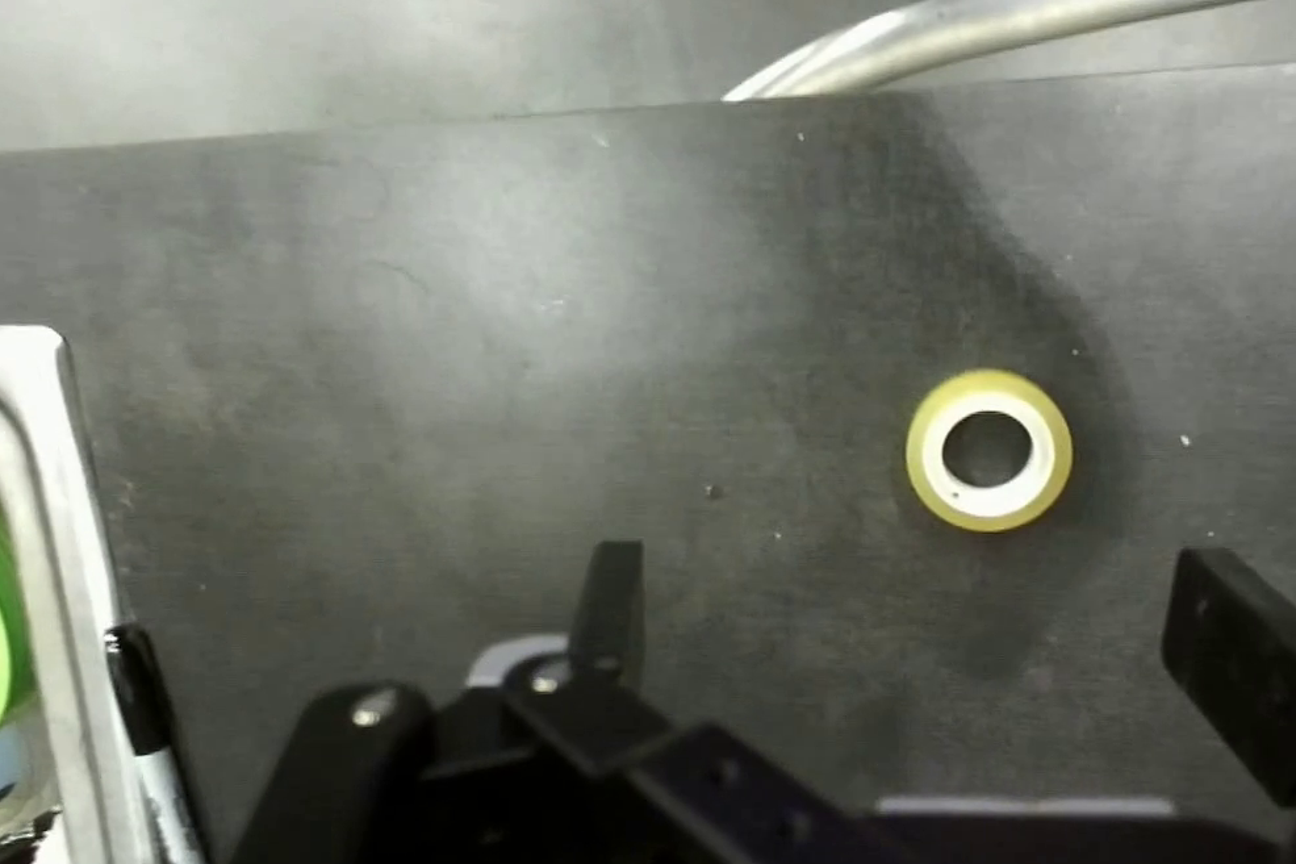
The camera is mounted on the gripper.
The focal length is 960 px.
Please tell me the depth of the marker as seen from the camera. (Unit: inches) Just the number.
14.3

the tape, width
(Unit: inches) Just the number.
1.8

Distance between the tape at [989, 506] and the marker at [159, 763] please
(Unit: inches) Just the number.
12.5

